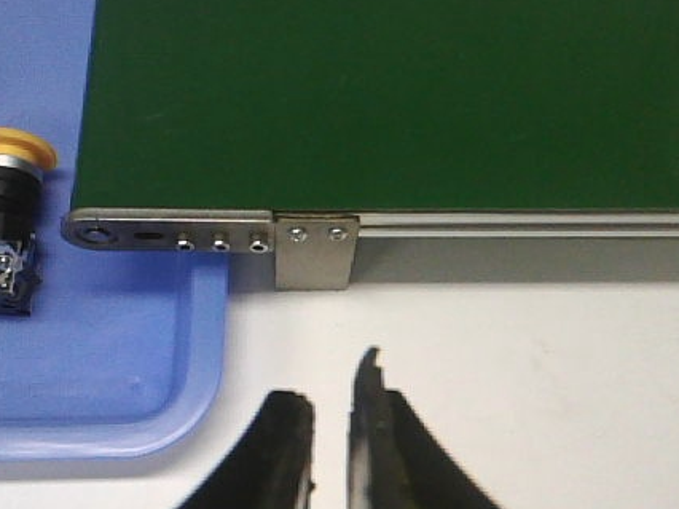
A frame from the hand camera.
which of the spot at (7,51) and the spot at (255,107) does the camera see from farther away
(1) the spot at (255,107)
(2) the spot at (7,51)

(2) the spot at (7,51)

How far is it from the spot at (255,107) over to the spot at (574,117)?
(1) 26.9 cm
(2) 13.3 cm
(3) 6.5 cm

(2) 13.3 cm

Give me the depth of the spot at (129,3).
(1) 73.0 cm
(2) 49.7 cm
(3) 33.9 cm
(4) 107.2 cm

(3) 33.9 cm

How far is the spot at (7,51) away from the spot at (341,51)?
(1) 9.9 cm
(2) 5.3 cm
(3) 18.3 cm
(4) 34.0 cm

(3) 18.3 cm

